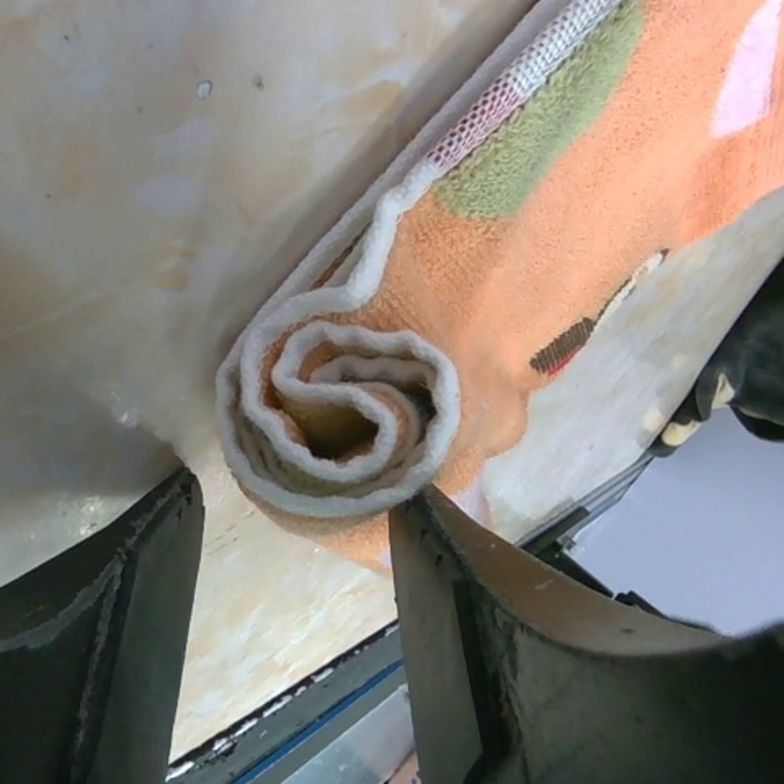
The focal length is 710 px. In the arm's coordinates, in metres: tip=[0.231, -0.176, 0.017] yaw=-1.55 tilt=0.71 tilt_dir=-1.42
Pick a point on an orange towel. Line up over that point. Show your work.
Orange towel: pixel (626, 134)
Spot straight below the gripper: (245, 442)
Offset right in the image ≈ 0.096 m
Offset up in the image ≈ 0.049 m
Image right, in the arm's axes = (cos(yaw), sin(yaw)) = (cos(-1.55), sin(-1.55)) = (0.021, -1.000)
Image up, in the arm's axes = (-sin(yaw), cos(yaw)) = (1.000, 0.021)
Move = offset right × image right + offset up × image up = 0.096 × (0.021, -1.000) + 0.049 × (1.000, 0.021) = (0.051, -0.095) m
Target = tip + move = (0.231, -0.176) + (0.051, -0.095) = (0.282, -0.271) m
Distance to move = √(0.051² + (-0.095)²) = 0.108 m
Lined up to begin with (within 0.02 m)? 0.108 ≥ 0.02, so no
